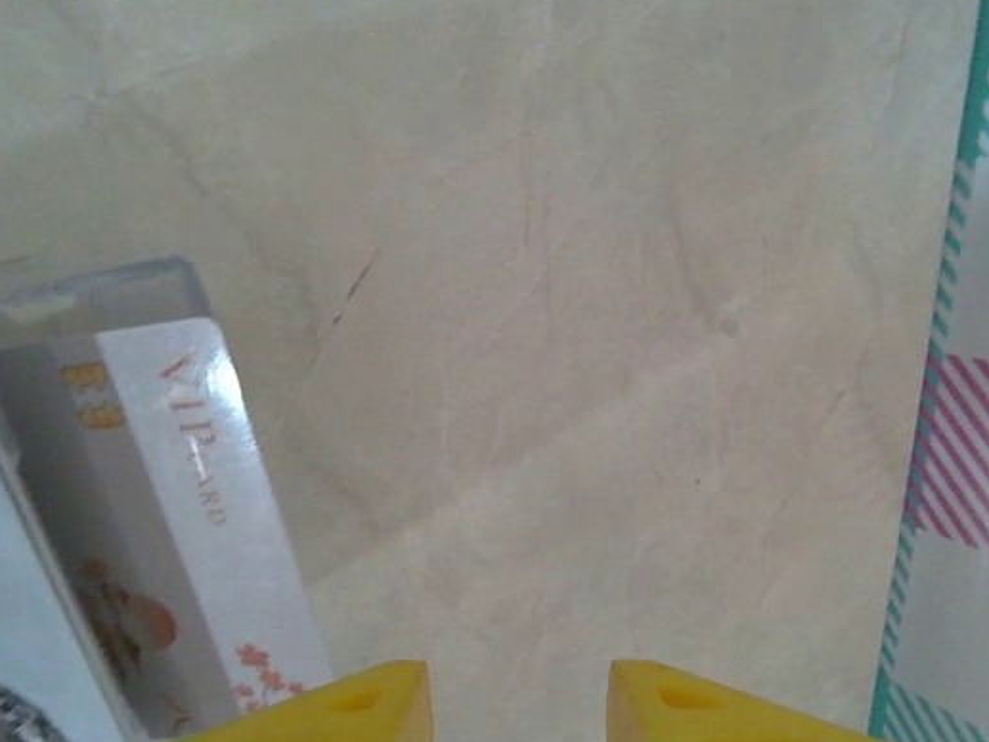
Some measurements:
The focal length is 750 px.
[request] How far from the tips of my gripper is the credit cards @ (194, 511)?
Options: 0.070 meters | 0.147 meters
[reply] 0.070 meters
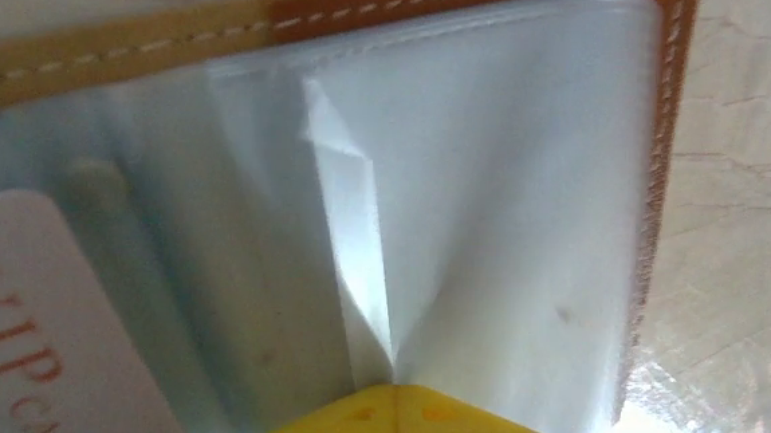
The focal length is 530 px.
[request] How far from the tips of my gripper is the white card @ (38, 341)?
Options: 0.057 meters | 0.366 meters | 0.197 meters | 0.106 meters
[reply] 0.057 meters
